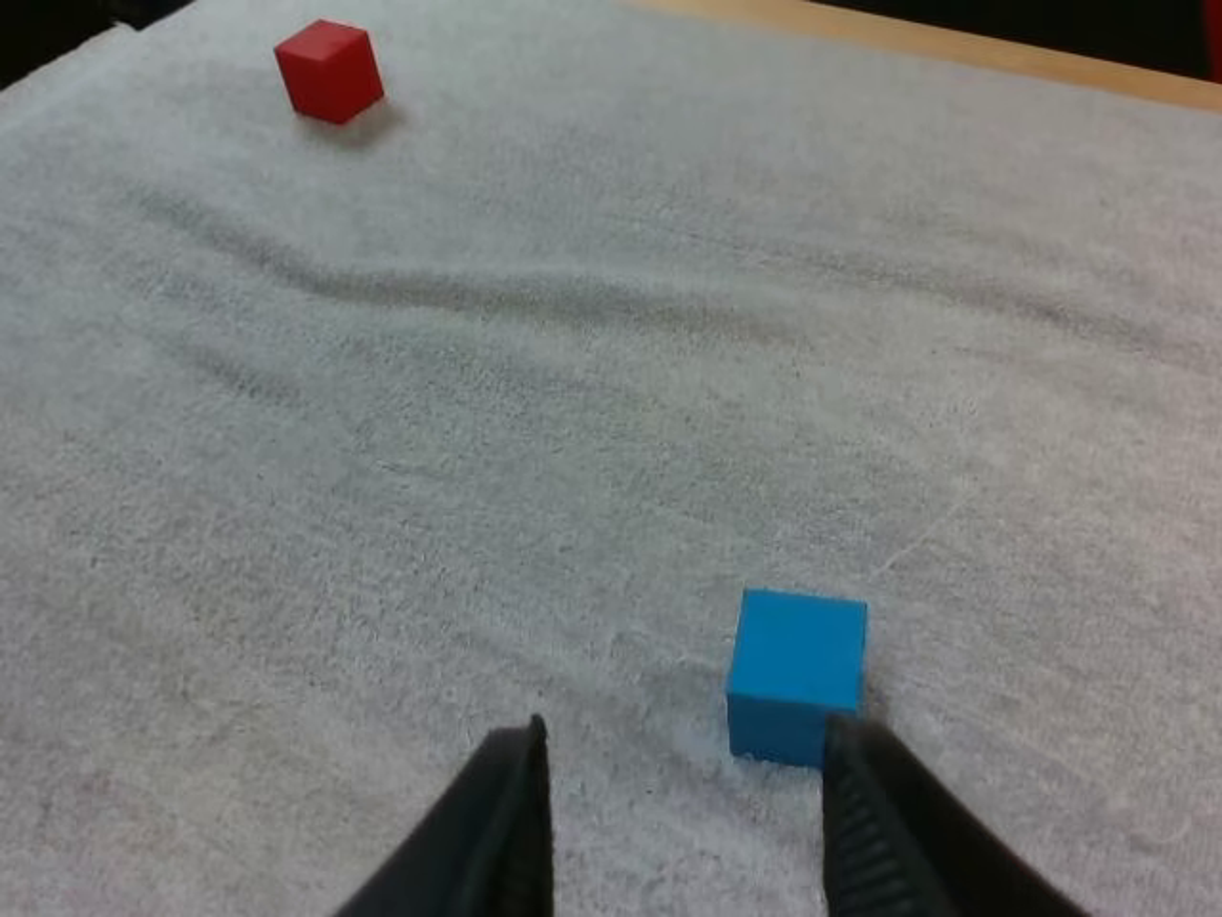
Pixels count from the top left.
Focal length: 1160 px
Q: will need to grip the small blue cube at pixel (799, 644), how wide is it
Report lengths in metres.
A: ~0.040 m.
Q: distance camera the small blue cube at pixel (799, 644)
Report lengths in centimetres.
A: ~36.4 cm.
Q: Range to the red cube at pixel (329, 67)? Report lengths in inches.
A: ~25.1 in.
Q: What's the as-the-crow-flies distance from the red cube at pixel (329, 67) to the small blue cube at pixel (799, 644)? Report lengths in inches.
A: ~17.5 in.
